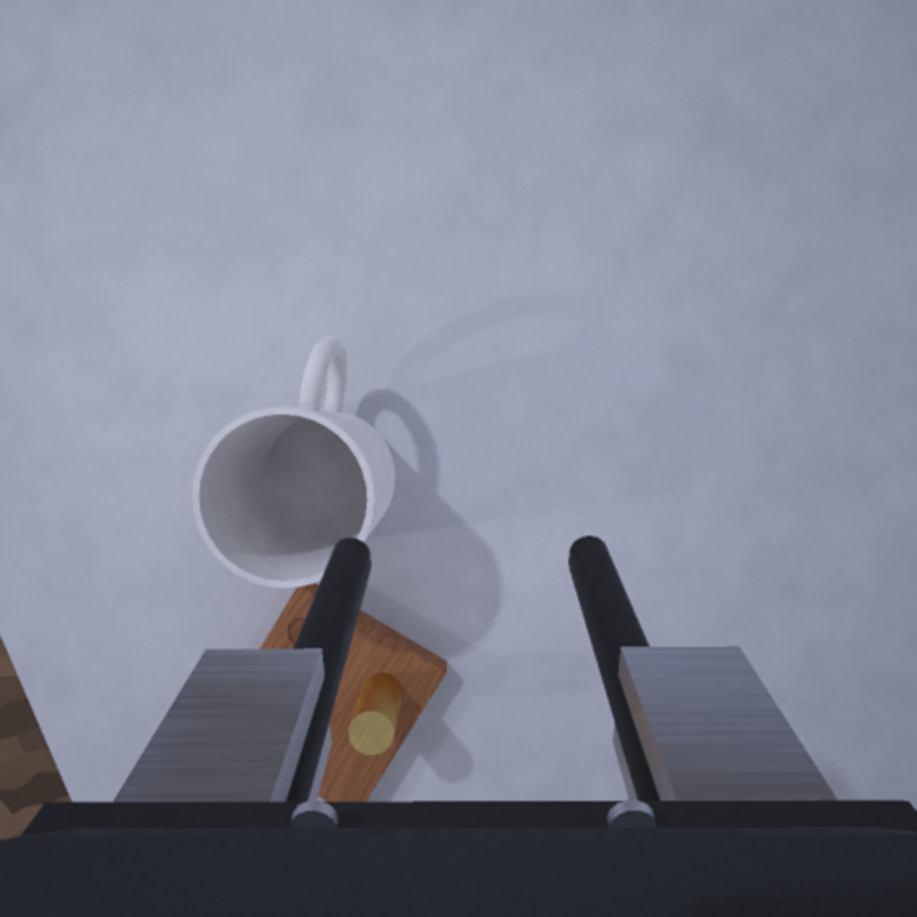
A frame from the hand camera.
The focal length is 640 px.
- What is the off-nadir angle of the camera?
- 4°
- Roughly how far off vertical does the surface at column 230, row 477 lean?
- 0°
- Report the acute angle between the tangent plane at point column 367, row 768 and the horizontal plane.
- 0°
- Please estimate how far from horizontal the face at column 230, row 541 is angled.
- 90°
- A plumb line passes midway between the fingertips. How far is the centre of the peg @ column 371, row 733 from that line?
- 131 millimetres
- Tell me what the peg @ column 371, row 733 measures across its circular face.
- 23 millimetres
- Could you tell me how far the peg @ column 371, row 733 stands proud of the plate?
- 48 millimetres
